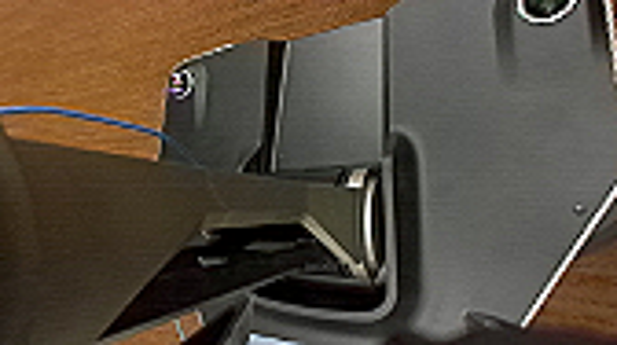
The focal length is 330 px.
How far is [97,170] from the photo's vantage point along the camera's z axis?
0.128m

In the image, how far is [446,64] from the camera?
0.402 meters

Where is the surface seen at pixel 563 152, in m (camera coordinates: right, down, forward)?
(0.262, -0.020, 0.339)

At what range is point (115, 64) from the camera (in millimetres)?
1043

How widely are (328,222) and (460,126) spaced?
8.23 inches

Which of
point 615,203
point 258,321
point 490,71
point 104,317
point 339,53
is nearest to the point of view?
point 104,317

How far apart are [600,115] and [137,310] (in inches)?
16.87

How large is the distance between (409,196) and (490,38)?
209 mm

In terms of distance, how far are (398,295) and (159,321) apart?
263mm

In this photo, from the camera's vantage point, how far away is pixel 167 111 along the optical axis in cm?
60.5

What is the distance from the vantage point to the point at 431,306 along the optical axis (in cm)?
35.9

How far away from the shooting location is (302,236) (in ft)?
1.053

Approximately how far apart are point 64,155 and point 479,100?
0.394 m

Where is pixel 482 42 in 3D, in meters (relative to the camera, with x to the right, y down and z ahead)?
(0.206, -0.154, 0.390)

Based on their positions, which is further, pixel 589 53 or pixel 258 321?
pixel 258 321

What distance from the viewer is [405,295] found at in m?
0.359

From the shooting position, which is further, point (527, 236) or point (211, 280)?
point (527, 236)

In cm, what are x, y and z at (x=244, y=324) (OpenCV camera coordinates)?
(-2.5, 5.9, 12.8)

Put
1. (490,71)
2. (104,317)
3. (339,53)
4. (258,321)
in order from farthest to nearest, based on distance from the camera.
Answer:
1. (339,53)
2. (258,321)
3. (490,71)
4. (104,317)

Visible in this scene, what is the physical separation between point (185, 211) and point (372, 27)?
44.8 centimetres

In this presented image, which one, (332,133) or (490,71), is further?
(332,133)

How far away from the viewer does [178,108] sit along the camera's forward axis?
1.941 ft

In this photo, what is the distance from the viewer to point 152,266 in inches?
5.49
